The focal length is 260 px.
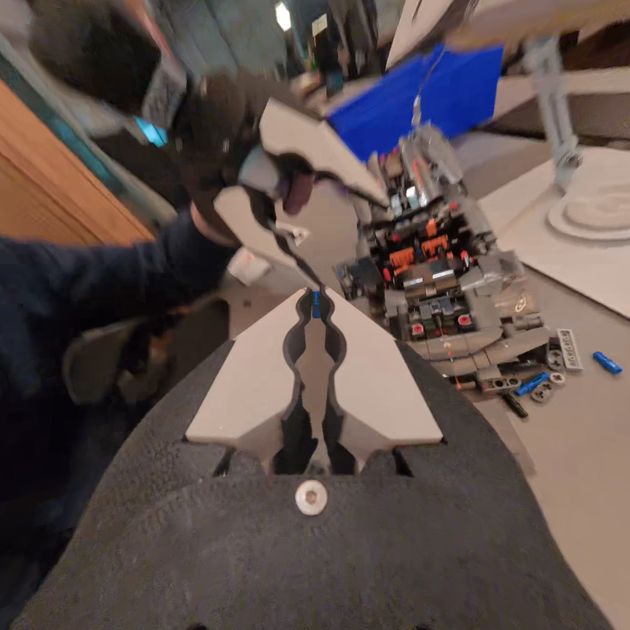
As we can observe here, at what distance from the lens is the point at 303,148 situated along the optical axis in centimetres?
16.7

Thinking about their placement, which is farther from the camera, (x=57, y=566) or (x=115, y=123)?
(x=115, y=123)

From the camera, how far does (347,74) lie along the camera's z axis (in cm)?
339.5

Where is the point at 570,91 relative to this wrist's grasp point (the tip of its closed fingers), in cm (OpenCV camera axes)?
(39.0, -32.8, 25.2)

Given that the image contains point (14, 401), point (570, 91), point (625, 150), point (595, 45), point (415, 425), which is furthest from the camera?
point (595, 45)

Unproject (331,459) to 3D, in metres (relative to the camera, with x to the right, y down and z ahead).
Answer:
(0.013, 0.112, 0.204)

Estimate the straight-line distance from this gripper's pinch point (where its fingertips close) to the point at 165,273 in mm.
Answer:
307

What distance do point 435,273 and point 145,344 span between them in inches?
13.63

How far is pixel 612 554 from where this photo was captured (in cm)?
12.3

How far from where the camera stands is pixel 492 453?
6.1 cm

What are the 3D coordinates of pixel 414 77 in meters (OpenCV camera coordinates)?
(0.209, -0.499, 0.557)

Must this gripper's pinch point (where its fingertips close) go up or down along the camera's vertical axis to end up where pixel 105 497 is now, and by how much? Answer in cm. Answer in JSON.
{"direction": "down", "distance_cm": 5.1}

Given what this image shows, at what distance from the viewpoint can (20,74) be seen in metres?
2.882

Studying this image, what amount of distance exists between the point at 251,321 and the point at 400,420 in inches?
12.95

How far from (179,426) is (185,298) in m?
0.400

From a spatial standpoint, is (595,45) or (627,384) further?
(595,45)

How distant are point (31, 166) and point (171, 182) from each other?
2.839ft

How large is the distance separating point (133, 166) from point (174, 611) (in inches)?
57.75

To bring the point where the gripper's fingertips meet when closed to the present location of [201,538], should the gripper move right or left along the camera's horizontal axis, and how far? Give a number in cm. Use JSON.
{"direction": "left", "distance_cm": 1.9}

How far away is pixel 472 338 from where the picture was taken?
0.576 feet

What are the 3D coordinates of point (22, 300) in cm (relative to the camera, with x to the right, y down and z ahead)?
(-31.6, -1.6, 28.5)

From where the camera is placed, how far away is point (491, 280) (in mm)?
193

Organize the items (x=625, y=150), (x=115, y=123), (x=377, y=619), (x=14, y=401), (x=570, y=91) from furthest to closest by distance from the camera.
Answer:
(x=115, y=123) > (x=570, y=91) > (x=625, y=150) > (x=14, y=401) > (x=377, y=619)

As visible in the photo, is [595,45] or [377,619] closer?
[377,619]

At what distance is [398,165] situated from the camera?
28.4 centimetres

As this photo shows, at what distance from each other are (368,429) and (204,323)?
1.214 feet

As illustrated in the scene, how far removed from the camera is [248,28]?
4.598 metres
